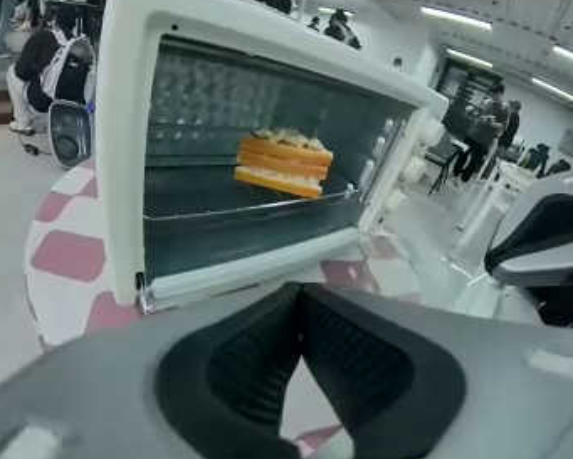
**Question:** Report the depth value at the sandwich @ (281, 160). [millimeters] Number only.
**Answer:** 290

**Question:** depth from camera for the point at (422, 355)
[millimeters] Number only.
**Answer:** 57

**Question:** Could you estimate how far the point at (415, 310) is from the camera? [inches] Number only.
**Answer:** 3.2

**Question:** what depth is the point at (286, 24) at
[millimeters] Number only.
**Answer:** 120

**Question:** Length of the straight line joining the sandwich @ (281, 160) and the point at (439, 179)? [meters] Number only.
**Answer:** 3.119

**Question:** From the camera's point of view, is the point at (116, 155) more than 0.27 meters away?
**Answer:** no

